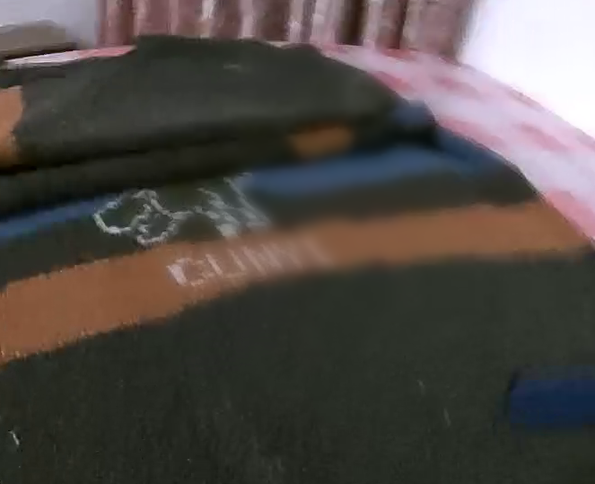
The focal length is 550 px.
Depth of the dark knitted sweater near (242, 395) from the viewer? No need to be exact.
14 cm
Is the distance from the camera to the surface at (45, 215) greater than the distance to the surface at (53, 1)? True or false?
false
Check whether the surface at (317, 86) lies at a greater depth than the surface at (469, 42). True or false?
false
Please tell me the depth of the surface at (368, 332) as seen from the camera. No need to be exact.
18 cm
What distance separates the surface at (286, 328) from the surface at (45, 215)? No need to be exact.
10 cm
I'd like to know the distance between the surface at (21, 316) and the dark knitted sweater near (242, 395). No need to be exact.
7 cm
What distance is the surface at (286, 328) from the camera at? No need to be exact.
17 cm
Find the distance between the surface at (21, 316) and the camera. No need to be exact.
15 cm
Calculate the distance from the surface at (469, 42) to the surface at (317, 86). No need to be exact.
48 cm
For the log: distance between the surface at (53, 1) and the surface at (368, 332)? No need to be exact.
173 cm
